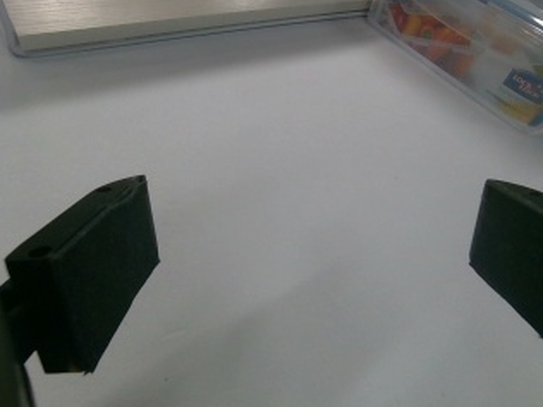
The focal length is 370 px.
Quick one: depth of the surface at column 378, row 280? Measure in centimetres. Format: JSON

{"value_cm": 16.7}

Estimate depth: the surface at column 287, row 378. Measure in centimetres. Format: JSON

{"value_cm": 13.4}

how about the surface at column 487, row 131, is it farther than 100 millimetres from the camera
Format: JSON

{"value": true}

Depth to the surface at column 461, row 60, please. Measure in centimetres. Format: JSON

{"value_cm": 29.0}

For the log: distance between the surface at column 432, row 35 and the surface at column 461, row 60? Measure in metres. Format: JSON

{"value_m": 0.033}

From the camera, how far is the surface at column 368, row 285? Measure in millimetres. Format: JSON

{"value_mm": 165}

